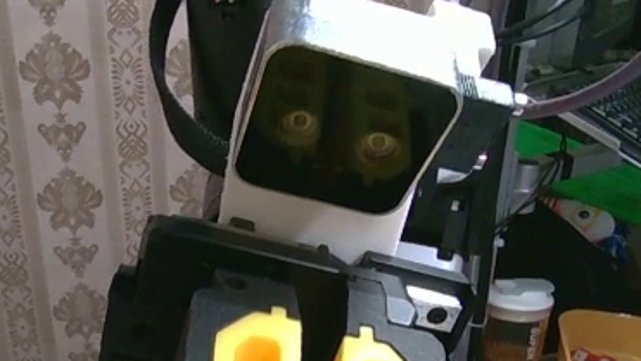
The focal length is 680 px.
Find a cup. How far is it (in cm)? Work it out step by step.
Location: (520, 325)
Endpoints: (488, 325), (544, 331)
Apparent span = √((544 - 488)² + (331 - 325)²) = 56 px
Actual span ≈ 7.3 cm
Distance from the camera = focal length · actual span / apparent span = 680 · 7.3 / 56 = 88.6 cm
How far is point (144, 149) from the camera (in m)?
0.713
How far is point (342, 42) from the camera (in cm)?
13.1
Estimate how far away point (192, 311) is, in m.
0.153
